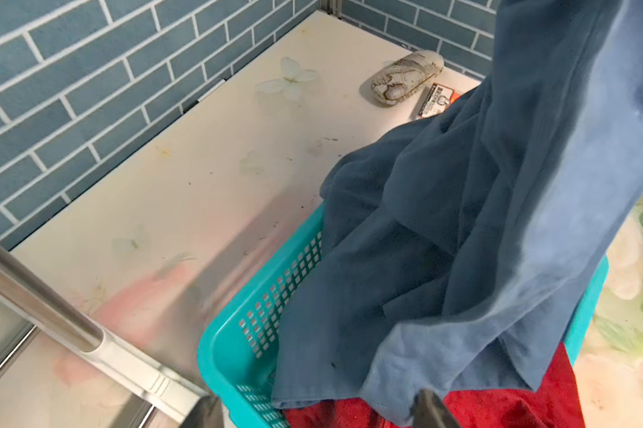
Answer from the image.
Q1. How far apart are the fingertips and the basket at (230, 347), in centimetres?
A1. around 28.6 cm

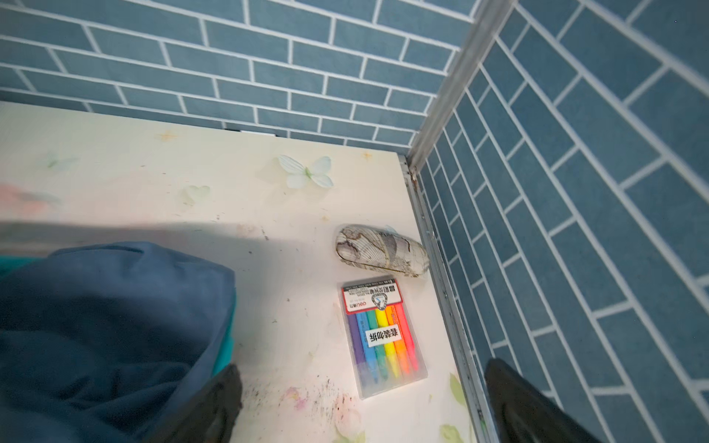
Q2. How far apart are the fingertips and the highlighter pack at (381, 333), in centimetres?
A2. around 27.7 cm

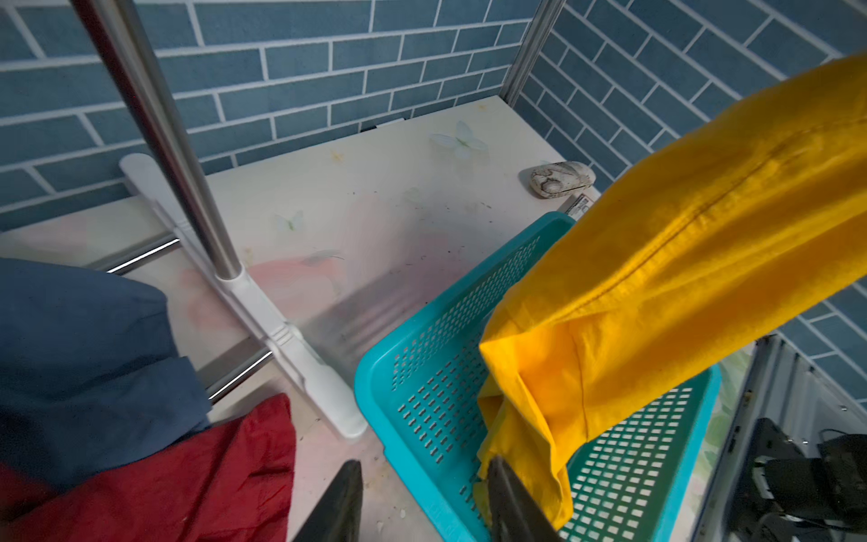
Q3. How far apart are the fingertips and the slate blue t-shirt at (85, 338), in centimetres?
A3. around 33.2 cm

